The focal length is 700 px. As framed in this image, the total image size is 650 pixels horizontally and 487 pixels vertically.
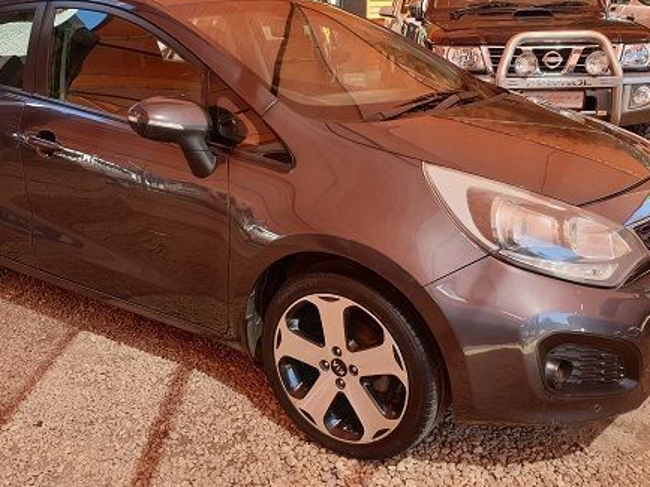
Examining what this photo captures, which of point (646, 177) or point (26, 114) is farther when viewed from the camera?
point (26, 114)

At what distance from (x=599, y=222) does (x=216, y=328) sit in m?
1.40

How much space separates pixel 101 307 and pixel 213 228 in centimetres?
142

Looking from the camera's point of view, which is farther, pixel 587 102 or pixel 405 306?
pixel 587 102

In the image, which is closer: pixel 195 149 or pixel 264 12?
pixel 195 149

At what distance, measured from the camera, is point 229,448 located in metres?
2.51

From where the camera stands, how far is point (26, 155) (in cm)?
300

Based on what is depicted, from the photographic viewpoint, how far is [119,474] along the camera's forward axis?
2.37m

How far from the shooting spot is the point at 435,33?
19.0 feet

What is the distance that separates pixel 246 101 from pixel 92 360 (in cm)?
144

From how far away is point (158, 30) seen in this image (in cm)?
268

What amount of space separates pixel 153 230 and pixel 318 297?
2.48 feet

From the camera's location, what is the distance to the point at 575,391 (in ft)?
7.00

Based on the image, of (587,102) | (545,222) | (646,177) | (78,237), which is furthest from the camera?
(587,102)

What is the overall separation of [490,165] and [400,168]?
11.6 inches

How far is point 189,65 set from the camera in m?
2.60

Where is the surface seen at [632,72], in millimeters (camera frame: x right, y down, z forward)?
(2335, -1298, 5476)

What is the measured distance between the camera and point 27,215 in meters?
3.09

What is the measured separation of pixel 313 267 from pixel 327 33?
1.30 meters

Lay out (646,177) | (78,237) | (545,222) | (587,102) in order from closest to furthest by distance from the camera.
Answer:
(545,222)
(646,177)
(78,237)
(587,102)

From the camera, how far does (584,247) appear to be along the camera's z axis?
82.3 inches

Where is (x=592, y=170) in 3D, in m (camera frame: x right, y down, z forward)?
(0.88, -0.24, 2.37)

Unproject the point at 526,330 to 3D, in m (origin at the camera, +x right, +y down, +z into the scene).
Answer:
(0.57, 0.25, 2.02)
